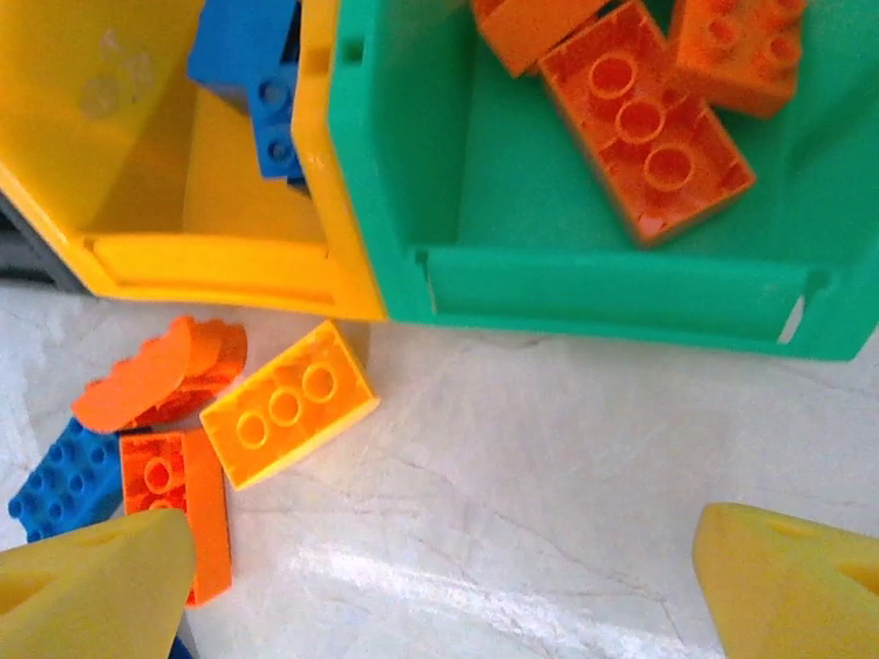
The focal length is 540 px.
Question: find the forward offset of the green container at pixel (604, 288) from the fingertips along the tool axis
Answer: Approx. 5.6 cm

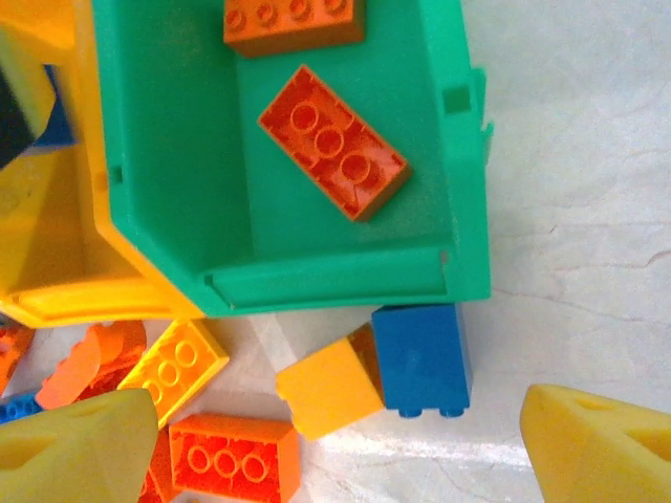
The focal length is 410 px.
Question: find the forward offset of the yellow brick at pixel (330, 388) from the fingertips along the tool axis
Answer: Approx. 5.8 cm

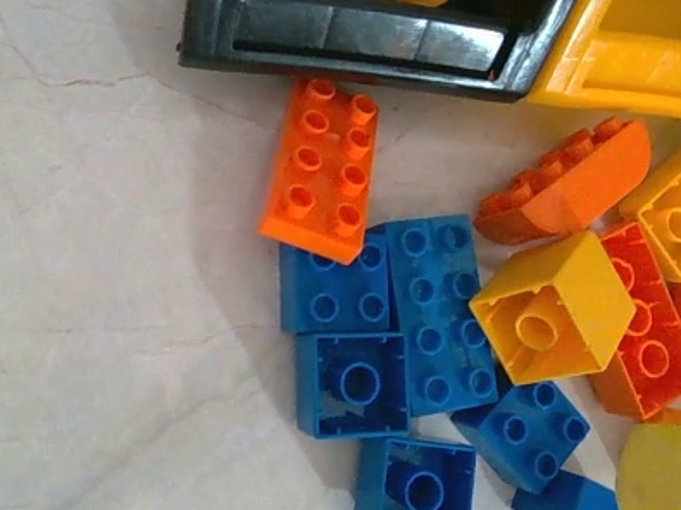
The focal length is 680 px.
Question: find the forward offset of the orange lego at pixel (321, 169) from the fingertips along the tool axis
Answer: Approx. 13.2 cm

